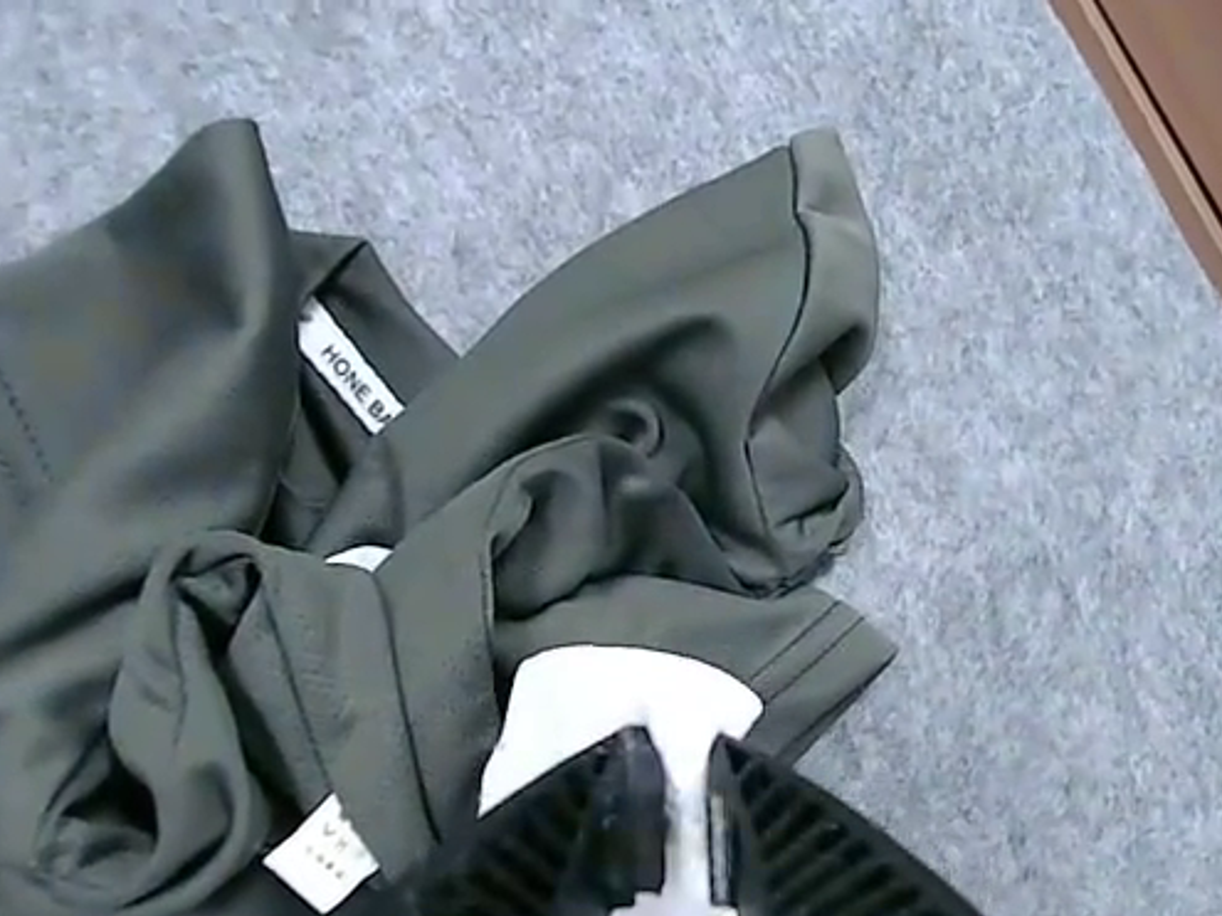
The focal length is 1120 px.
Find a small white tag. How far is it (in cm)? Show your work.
Pixel: (324, 862)
Endpoints: (296, 828), (354, 888)
Size in the image = sqrt((354 - 296)^2 + (888 - 828)^2) = 83 px
True size: about 1.4 cm
Depth = focal length * true size / size in the image = 1120 * 1.4 / 83 = 18.9 cm
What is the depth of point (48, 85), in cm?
22.6
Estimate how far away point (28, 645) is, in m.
0.173
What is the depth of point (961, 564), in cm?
28.5
